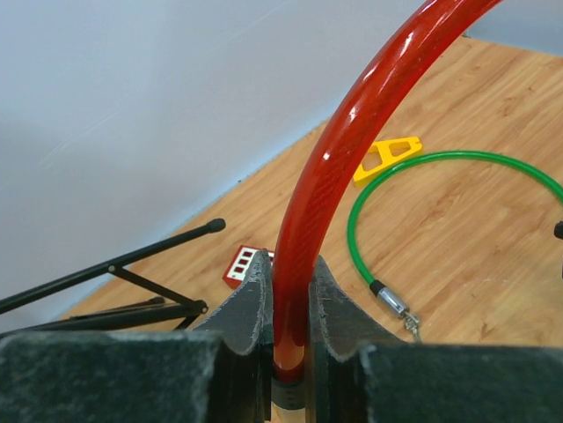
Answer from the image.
The surface at column 252, row 161 has a depth from the camera of 77.9 cm.
Along the camera's viewing axis, the surface at column 314, row 300 is 9.8 cm out.
The surface at column 404, row 298 has a depth from the camera of 48.4 cm.
